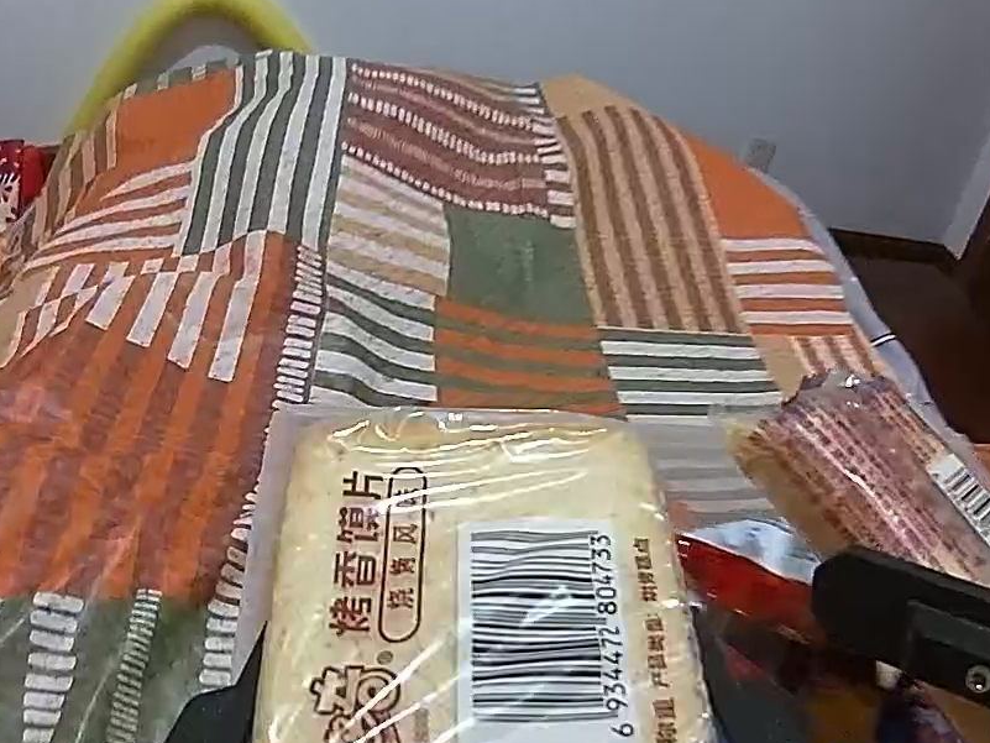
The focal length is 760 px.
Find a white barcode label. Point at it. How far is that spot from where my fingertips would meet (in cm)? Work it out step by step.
Where the fingertips would meet: at (491, 628), depth ~ 13.1 cm
White barcode label: at (540, 678), depth ~ 8.3 cm
Forward = object depth - fingertip depth = 8.3 - 13.1 = -4.8 cm
Right of the fingertips ~ 0.6 cm
Down from the fingertips ~ -0.7 cm
Total distance = sqrt(forward**2 + right**2 + down**2) = sqrt((-4.8)**2 + 0.6**2 + (-0.7)**2) = 4.9 cm
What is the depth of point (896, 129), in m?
1.74
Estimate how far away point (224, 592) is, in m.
0.24
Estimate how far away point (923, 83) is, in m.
1.64
